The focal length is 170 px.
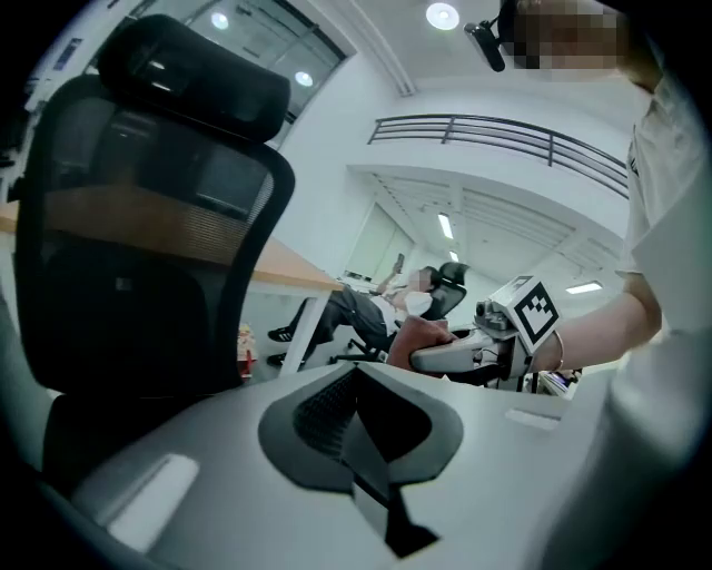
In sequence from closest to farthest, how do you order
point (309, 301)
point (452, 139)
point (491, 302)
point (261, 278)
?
point (491, 302) → point (261, 278) → point (309, 301) → point (452, 139)

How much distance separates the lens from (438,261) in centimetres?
566.3

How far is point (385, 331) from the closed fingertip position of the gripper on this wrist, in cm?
103.4

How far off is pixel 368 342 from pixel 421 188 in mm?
3216

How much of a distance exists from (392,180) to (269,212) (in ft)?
12.218

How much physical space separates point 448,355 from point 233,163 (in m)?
0.442

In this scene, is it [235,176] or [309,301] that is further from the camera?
[309,301]

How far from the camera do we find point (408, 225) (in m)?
5.157

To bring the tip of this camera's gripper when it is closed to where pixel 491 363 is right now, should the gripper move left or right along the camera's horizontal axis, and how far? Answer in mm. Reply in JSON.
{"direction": "right", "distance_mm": 152}

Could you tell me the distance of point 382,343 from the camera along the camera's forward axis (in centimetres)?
110.2

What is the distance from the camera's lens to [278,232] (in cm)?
255.1

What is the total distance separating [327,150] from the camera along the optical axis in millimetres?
2448

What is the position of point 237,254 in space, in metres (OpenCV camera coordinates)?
(-0.219, -0.053, 0.274)

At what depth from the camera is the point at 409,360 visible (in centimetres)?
20.0

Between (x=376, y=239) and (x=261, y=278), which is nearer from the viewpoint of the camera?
(x=261, y=278)

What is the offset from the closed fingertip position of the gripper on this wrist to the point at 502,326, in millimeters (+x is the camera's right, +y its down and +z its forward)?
(162, -2, 46)

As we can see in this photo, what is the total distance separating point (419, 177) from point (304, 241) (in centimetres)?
224.7

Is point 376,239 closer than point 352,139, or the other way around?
point 352,139

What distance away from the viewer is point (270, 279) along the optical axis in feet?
1.296

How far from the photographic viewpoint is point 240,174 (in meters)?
0.239

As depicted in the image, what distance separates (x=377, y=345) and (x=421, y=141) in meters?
3.076

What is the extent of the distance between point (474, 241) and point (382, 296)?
398.6 cm

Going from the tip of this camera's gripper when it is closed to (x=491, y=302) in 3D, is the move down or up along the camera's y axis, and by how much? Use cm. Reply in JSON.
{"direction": "up", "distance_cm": 2.7}

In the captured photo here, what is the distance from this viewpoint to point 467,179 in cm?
171.5

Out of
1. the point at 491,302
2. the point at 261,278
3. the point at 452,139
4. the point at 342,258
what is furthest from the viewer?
the point at 342,258

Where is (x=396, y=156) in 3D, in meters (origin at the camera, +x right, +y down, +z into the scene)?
(0.638, -1.976, 2.234)

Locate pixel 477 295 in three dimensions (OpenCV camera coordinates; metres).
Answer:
(4.154, 0.434, 5.005)
